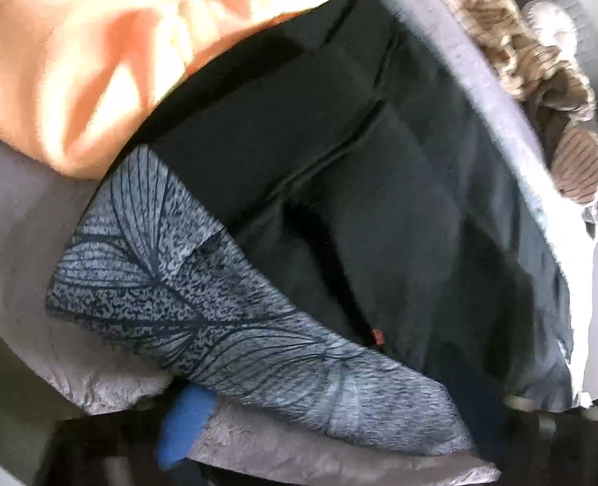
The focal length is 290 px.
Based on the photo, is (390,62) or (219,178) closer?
(219,178)

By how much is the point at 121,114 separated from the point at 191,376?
3.64 inches

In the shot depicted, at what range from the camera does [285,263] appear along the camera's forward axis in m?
0.111

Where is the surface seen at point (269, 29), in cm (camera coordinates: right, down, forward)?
(-1.9, -11.0, 12.1)

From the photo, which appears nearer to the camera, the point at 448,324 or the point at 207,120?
the point at 207,120

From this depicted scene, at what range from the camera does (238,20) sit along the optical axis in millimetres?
114

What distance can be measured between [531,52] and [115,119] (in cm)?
70.1

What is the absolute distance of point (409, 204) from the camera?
15.3 centimetres

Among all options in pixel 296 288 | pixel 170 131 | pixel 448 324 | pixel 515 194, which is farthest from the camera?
pixel 515 194

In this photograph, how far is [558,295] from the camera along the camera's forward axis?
35.5 cm

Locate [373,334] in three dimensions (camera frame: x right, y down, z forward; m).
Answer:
(0.035, 0.044, 0.132)

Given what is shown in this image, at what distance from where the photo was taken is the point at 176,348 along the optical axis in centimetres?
8.2

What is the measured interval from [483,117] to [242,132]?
33.4 centimetres

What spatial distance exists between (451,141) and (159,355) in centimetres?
23.8

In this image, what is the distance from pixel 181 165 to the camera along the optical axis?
0.090m

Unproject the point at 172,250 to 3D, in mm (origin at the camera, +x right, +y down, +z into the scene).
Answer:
(-40, 2, 87)

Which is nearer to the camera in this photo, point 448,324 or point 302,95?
point 302,95

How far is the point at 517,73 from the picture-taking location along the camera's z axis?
0.407 meters

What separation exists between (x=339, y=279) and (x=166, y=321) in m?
0.073

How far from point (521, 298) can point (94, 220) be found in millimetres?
272

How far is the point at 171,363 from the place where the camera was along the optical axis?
0.081 metres

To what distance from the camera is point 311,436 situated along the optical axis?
12.7 cm

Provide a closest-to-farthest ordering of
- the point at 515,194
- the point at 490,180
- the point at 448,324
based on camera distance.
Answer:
the point at 448,324 → the point at 490,180 → the point at 515,194
